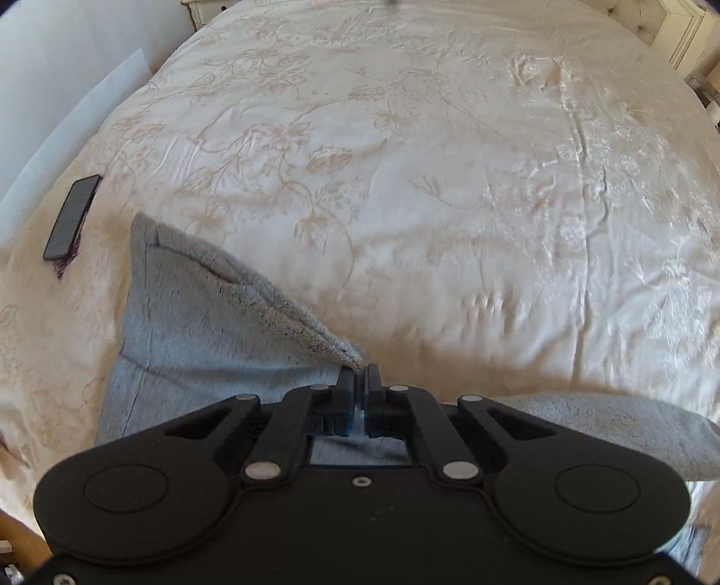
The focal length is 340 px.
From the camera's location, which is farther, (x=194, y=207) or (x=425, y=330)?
(x=194, y=207)

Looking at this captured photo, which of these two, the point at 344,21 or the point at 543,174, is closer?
the point at 543,174

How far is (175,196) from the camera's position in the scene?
0.379 metres

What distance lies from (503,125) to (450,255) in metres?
0.284

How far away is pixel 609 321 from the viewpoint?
346 mm

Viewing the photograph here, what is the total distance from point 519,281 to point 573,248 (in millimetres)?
112

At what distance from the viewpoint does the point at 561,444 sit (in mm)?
62

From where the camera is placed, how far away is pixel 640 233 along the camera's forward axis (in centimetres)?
40.4

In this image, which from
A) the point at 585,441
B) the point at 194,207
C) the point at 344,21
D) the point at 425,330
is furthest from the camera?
the point at 344,21

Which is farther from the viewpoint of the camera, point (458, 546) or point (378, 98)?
point (378, 98)

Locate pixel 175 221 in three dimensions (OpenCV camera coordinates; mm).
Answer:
(-238, -91, 364)

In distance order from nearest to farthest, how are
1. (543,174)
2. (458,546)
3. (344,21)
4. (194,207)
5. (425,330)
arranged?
(458,546) < (425,330) < (194,207) < (543,174) < (344,21)

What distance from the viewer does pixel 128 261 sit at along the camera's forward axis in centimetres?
34.3

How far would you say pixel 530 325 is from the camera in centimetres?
33.8

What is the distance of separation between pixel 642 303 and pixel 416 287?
0.347m

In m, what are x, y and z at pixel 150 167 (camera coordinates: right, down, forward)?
(-0.322, -0.189, 0.399)

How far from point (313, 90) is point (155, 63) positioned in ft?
4.219

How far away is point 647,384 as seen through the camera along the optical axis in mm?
319

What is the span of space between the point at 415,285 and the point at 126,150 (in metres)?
0.512

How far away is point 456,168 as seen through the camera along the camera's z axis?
16.22 inches

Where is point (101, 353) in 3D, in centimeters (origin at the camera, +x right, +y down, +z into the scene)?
(-31.2, 7.0, 30.1)

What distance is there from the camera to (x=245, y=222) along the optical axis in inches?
14.44

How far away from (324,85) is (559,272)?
1.493 feet
